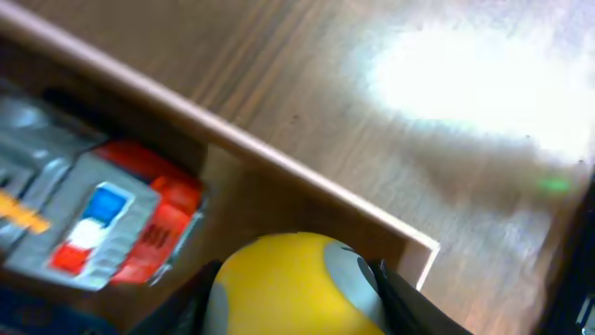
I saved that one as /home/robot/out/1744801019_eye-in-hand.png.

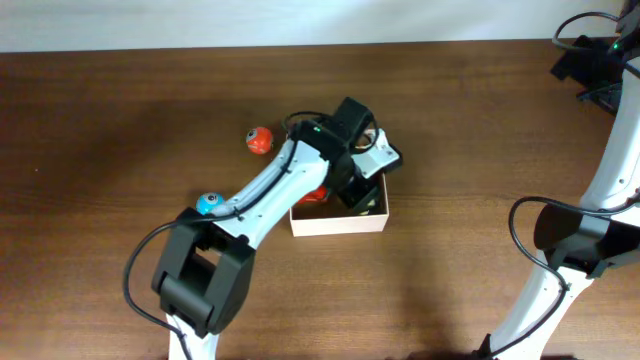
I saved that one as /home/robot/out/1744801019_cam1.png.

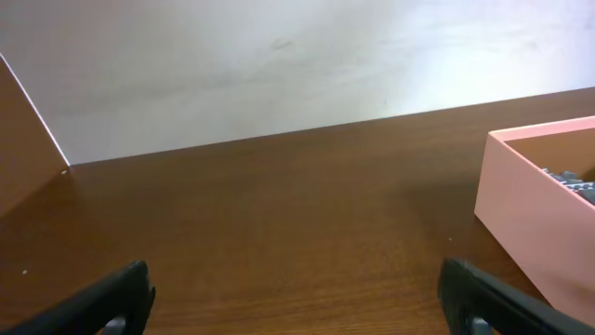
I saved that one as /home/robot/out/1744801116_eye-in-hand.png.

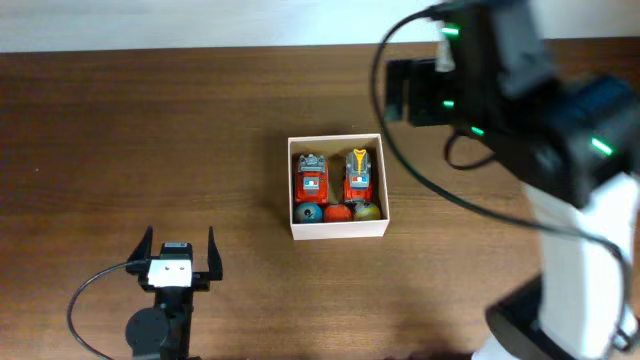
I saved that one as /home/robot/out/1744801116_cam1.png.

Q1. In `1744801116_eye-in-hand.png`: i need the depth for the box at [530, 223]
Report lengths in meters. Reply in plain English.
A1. Estimated at 0.246 m.

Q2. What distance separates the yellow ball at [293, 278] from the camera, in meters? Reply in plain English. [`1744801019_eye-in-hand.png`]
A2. About 0.072 m.

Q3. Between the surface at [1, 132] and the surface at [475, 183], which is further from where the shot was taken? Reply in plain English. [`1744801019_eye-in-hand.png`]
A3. The surface at [475, 183] lies farther out.

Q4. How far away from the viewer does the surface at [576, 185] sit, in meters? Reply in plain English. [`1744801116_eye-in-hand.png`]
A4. Around 0.258 m.

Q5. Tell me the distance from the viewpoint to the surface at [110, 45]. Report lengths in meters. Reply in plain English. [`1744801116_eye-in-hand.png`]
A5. About 0.547 m from the camera.

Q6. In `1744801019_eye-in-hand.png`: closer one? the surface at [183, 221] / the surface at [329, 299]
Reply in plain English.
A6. The surface at [329, 299] is in front.

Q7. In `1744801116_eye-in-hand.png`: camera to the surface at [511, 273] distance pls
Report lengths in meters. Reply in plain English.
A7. 0.272 m, roughly.

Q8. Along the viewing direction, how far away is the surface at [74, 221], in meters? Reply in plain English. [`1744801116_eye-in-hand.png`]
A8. It's roughly 0.471 m from the lens.

